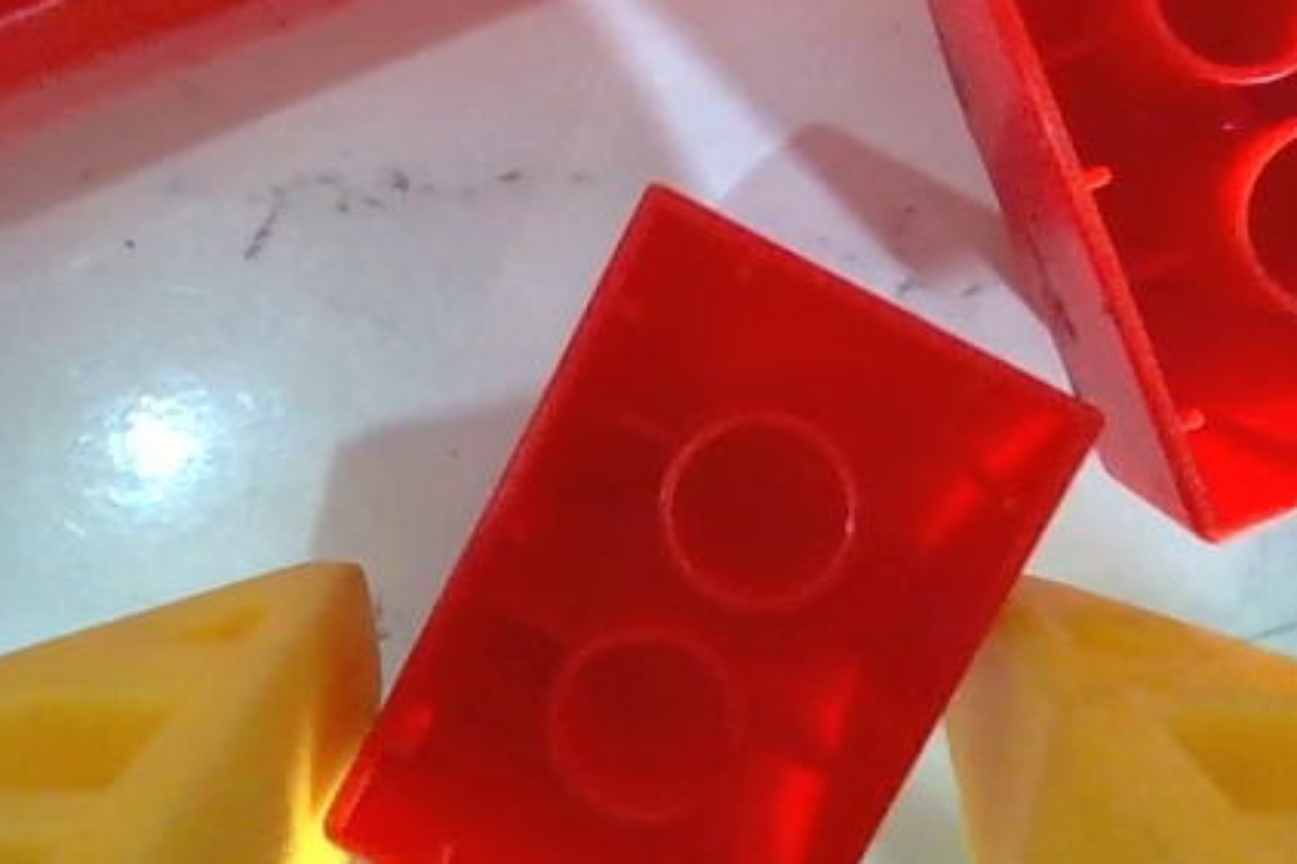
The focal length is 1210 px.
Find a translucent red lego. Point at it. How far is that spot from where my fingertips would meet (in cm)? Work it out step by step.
Where the fingertips would meet: pixel (662, 631), depth ≈ 9.5 cm
Translucent red lego: pixel (766, 515), depth ≈ 7.6 cm
Ahead = object depth − fingertip depth = 7.6 − 9.5 = -1.9 cm
Right of the fingertips ≈ 0.6 cm
Down from the fingertips ≈ -1.3 cm
Distance = √(ahead² + right² + down²) = √((-1.9)² + 0.6² + (-1.3)²) = 2.4 cm
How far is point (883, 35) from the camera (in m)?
0.10
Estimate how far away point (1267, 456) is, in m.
0.08
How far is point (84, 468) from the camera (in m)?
0.10
